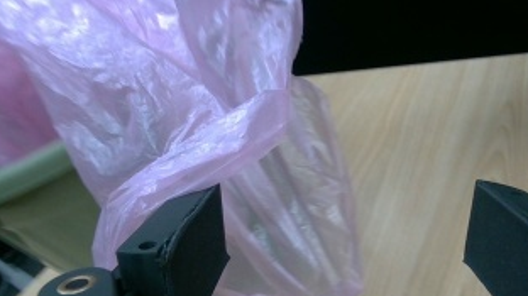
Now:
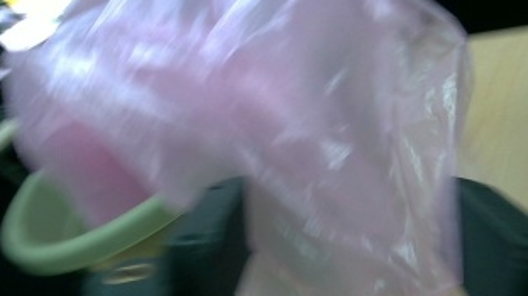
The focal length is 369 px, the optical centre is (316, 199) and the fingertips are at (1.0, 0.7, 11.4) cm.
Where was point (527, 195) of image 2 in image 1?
[411, 188]
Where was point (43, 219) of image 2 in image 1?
out of view
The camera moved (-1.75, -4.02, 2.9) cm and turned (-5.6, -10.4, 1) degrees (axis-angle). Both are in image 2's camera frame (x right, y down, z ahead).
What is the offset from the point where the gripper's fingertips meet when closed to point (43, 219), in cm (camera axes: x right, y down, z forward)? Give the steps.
In image 1: out of view, so can't triangulate
Estimated depth ≈ 21.6 cm
Right of the camera ≈ -16.2 cm
Down from the camera ≈ 1.2 cm
Offset = (right, down, depth) - fingertips = (-16.2, 1.2, 21.6) - (1.0, 0.7, 11.4) = (-17.2, 0.5, 10.2) cm
Between the fingers? no
